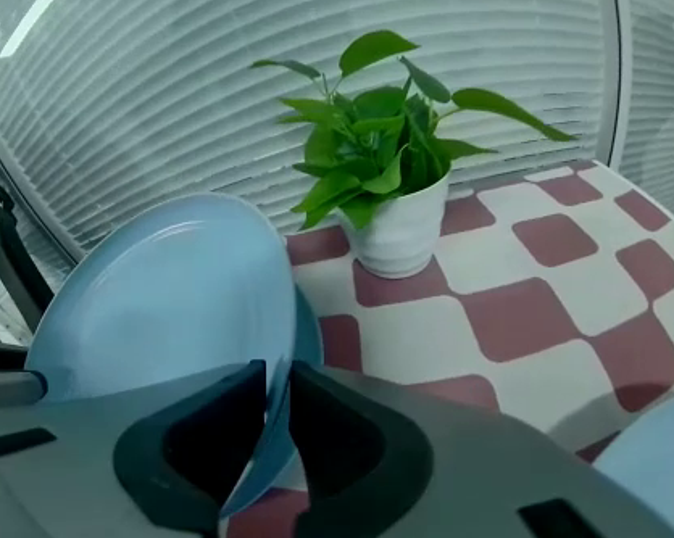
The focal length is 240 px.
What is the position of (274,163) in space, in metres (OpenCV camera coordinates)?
(-0.081, -0.145, 0.304)

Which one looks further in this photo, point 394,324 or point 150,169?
point 150,169

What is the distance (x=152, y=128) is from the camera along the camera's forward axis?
236 mm

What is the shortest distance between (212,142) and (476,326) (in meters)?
0.359

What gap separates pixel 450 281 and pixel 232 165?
301 millimetres

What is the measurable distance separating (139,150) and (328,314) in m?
0.353

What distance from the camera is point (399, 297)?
22.9 cm

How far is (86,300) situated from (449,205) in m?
0.426

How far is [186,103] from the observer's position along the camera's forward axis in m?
0.227

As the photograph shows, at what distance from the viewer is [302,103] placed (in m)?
0.165

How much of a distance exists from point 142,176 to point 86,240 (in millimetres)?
267

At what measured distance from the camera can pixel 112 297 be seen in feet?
0.528

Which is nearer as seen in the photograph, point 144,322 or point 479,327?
point 144,322

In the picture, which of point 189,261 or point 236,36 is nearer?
point 189,261

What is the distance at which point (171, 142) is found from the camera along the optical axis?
0.257m

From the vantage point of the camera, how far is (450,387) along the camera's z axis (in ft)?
0.537

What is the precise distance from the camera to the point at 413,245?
8.06 inches

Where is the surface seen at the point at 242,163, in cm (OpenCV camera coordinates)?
(-12.6, -14.7, 29.7)

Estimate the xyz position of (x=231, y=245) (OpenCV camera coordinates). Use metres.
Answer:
(-0.073, -0.016, 0.157)

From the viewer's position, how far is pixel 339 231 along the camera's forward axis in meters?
0.321

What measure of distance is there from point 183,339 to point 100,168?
36.6 centimetres
